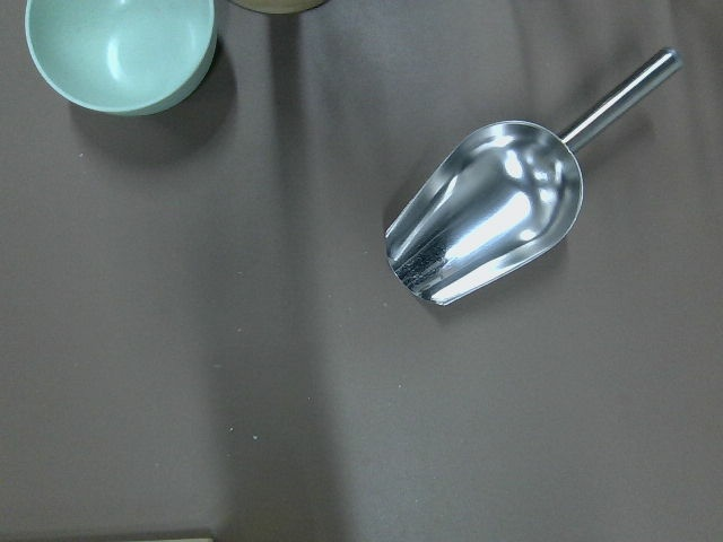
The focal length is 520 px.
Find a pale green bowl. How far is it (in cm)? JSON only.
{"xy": [119, 52], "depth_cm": 41.0}
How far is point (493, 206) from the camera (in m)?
0.382
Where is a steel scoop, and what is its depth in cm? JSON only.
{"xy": [485, 213], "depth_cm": 38.2}
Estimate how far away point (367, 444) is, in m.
0.398
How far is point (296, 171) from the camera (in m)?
0.409
